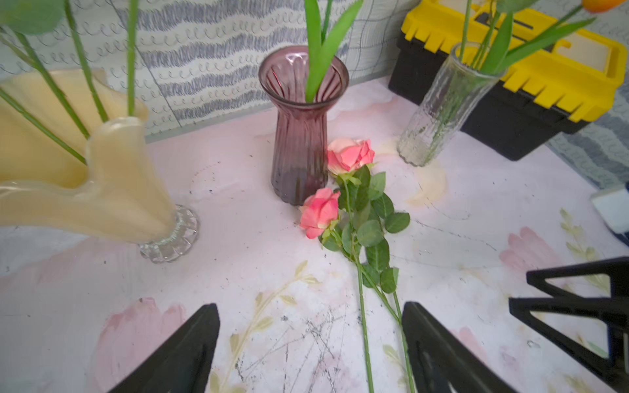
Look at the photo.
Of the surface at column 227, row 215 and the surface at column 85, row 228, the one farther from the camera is the surface at column 227, row 215.
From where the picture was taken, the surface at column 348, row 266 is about thirty-six centimetres away.
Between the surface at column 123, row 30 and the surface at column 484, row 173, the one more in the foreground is the surface at column 123, row 30.
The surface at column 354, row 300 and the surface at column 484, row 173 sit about thirty-eight centimetres from each other.
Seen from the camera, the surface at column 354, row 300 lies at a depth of thirty-three centimetres.
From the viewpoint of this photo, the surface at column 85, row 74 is twenty centimetres away.
